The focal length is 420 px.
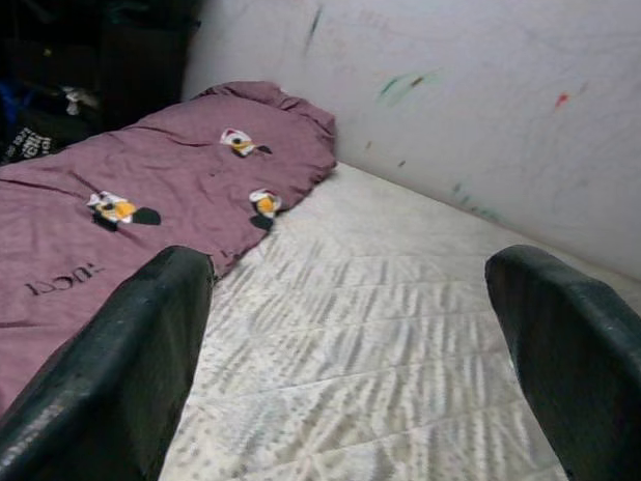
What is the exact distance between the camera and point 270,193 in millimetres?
925

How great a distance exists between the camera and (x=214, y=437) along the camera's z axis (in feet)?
1.549

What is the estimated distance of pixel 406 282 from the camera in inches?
33.25

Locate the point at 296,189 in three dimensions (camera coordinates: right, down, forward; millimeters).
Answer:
(-58, -123, 1017)

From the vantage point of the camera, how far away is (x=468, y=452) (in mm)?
545

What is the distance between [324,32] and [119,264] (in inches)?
36.54

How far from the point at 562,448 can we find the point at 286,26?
1.360m

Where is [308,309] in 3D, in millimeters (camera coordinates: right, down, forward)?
(-19, 113, 695)

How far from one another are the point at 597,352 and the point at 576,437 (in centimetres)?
1.8

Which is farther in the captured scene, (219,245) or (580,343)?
(219,245)

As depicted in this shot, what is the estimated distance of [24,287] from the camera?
1.803 ft

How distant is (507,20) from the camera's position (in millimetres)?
1086

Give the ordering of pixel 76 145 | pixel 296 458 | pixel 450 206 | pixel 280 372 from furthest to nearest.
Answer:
1. pixel 450 206
2. pixel 76 145
3. pixel 280 372
4. pixel 296 458

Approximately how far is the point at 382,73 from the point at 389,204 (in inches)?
15.63

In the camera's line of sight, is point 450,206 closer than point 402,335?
No

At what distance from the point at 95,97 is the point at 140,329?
1.301 meters

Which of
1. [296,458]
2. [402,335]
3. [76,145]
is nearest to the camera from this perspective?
[296,458]

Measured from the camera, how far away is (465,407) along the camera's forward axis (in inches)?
23.93

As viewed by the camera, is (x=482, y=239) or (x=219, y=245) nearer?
(x=219, y=245)

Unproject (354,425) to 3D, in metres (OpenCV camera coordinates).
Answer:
(0.042, 0.232, 0.533)

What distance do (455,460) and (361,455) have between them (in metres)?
0.126

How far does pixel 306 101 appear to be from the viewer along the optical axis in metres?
1.303

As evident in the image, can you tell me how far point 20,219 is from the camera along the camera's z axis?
26.53 inches
